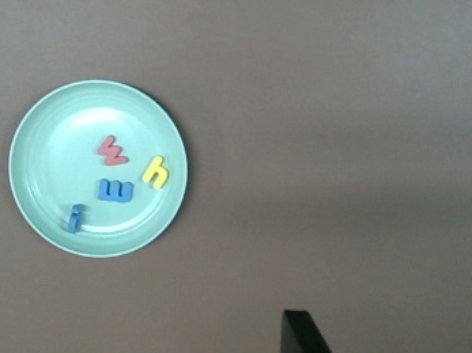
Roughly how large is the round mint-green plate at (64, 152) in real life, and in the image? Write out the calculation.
True size ≈ 19.9 cm
Edge pixels: (98, 80), (98, 257)
Size in the image = 257 - 80 = 177 px
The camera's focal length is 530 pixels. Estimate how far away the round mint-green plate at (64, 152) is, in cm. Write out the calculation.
Depth = focal length × true size / size in the image = 530 × 19.9 / 177 = 59.6 cm
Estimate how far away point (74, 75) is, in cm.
60.0
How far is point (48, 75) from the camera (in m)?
0.602
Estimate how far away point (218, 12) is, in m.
0.584
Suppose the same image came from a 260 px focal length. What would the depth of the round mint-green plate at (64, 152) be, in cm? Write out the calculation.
Depth = focal length × true size / size in the image = 260 × 19.9 / 177 = 29.2 cm
